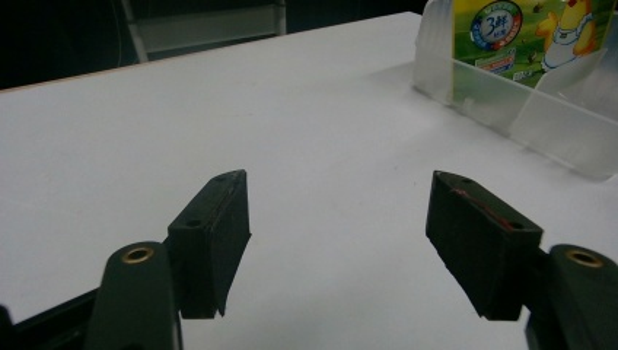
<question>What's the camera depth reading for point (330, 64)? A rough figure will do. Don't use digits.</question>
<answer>Forty-two centimetres.</answer>
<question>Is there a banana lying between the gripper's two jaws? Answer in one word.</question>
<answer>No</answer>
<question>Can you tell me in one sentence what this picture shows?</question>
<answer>Two black gripper jaws are held open over a mostly bare white tabletop, with a translucent plastic bin holding a colourful printed package at the upper right.</answer>
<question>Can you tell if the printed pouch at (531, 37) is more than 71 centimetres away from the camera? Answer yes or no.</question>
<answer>No.</answer>
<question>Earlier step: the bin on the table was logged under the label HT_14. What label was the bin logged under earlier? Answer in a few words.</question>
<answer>HT_14</answer>
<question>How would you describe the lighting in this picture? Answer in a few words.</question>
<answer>Dim, with a dark background</answer>
